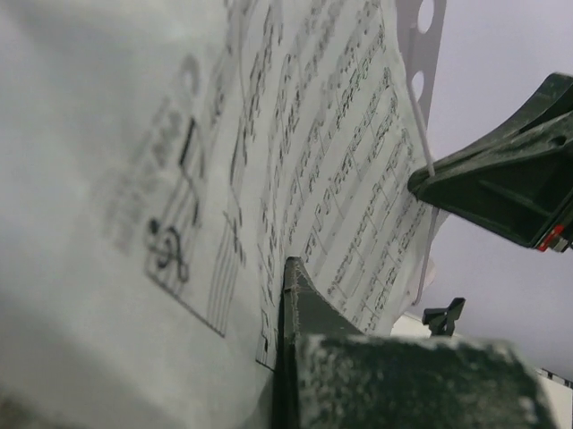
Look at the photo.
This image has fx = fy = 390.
the spot at pixel (x=469, y=172) observed depth (cm) = 22.0
depth at the spot at pixel (x=324, y=398) (cm) = 3.0
the spot at pixel (x=465, y=91) depth estimate (cm) = 66.3
camera depth of the spot at pixel (x=389, y=23) (cm) = 18.8
lens-to-spot at pixel (x=470, y=106) distance (cm) = 66.8
